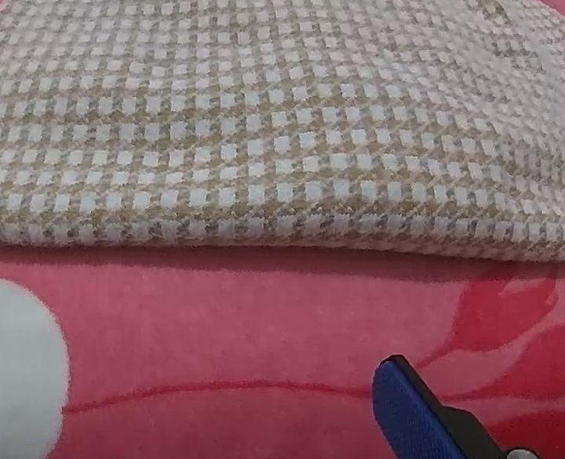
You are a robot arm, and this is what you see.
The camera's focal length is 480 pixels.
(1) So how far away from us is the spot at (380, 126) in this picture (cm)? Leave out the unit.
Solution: 21.3
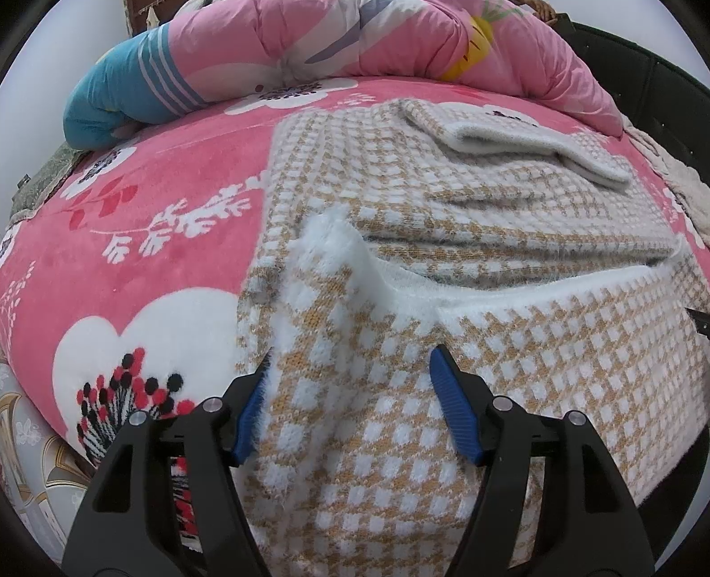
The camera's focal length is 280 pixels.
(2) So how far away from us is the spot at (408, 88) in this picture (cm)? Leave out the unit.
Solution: 39.4
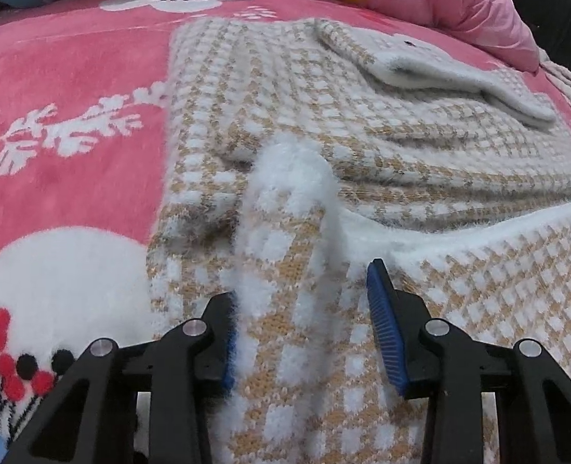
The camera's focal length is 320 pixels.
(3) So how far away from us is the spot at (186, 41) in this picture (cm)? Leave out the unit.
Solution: 18.0
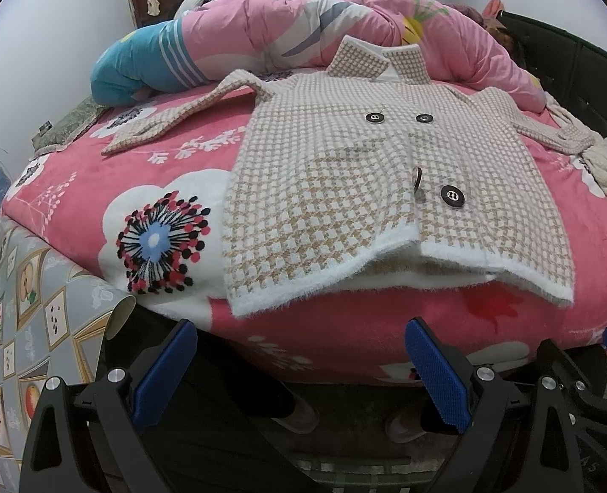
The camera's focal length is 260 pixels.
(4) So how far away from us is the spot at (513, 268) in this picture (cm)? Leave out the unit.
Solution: 18.3
